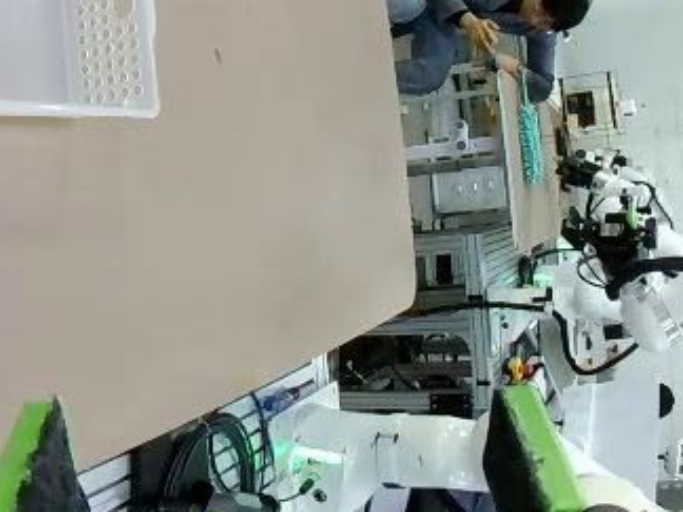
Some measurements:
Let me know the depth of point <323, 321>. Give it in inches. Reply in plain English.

About 37.1 inches from the camera.

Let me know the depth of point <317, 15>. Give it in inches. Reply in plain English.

About 38.4 inches from the camera.

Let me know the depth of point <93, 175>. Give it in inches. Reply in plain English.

About 22.6 inches from the camera.

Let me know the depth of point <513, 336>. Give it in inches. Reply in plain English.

About 100.8 inches from the camera.

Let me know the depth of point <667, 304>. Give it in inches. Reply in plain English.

About 44.1 inches from the camera.

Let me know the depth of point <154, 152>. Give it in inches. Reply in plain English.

About 25.4 inches from the camera.

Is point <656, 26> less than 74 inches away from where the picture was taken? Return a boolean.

false

